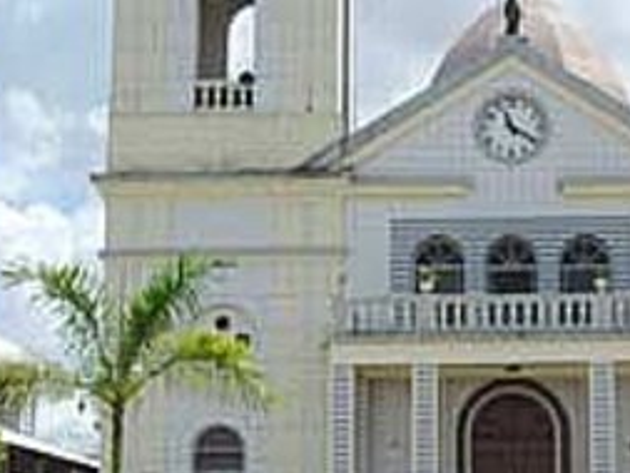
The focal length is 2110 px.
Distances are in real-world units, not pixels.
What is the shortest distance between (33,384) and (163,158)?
1811 cm

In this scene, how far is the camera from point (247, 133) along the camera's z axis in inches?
1613

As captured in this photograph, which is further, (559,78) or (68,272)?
(559,78)

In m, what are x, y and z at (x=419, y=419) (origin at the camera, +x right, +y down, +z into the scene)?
(1.86, 3.27, 37.73)

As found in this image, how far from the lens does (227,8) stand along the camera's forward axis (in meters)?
43.8

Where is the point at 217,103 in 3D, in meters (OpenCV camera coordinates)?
(-1.87, -2.59, 41.35)

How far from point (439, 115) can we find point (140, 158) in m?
5.78

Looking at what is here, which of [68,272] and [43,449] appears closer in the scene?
[68,272]

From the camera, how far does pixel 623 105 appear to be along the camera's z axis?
4013 cm

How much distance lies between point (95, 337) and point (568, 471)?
18.5 meters

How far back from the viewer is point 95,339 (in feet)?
75.9

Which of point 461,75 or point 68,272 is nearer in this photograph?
point 68,272

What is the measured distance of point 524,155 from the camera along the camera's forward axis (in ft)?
132

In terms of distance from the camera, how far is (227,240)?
40.4 m

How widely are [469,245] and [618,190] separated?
3029 mm

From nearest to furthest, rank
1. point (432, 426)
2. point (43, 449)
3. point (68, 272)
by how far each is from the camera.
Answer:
1. point (68, 272)
2. point (432, 426)
3. point (43, 449)

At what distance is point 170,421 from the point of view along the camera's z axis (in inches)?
1568

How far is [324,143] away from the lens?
40.8 meters

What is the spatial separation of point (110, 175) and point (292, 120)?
3.60 m

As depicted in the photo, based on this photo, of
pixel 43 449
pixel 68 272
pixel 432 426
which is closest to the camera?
pixel 68 272

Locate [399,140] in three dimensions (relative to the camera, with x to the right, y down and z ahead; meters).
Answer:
(1.62, -1.84, 40.52)

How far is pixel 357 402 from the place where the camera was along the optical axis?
128ft

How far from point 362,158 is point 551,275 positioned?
168 inches
